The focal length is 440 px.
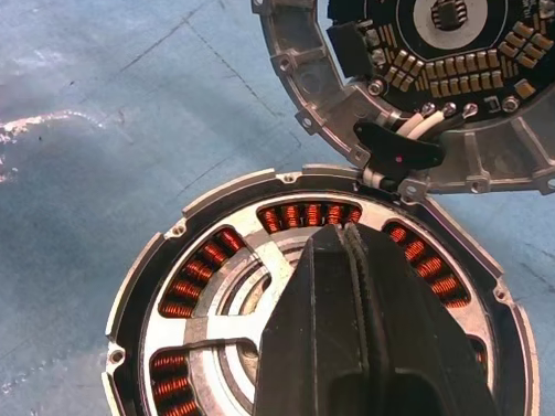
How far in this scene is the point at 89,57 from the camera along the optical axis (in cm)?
21.7

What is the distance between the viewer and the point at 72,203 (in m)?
0.164

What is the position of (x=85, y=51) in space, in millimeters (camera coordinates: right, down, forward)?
(-99, -81, 221)

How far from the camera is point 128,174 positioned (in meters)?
0.172

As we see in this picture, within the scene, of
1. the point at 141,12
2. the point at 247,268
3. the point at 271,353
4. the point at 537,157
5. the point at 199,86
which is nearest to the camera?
the point at 271,353

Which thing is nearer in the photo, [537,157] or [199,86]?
[537,157]

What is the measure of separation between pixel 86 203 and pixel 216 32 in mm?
122

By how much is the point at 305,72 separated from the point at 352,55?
0.046ft

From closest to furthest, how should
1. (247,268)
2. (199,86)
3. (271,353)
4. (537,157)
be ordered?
(271,353), (537,157), (247,268), (199,86)

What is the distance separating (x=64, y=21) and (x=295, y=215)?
7.83 inches

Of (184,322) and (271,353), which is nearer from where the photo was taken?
(271,353)

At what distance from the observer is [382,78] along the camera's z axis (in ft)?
0.356

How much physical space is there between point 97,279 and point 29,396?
0.123ft

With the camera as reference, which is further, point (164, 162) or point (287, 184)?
point (164, 162)

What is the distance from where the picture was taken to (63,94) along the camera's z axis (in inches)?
7.91

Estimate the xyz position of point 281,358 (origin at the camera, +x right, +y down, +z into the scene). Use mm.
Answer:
(1, 22, 64)

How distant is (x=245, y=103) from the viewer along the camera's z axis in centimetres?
19.8

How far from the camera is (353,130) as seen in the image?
4.59 inches

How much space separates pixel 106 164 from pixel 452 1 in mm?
139

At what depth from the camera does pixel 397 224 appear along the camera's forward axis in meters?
0.111

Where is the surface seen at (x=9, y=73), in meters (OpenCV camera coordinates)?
(-0.131, -0.066, 0.210)

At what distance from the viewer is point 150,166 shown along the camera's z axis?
6.89 inches

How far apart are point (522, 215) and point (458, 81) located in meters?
0.082
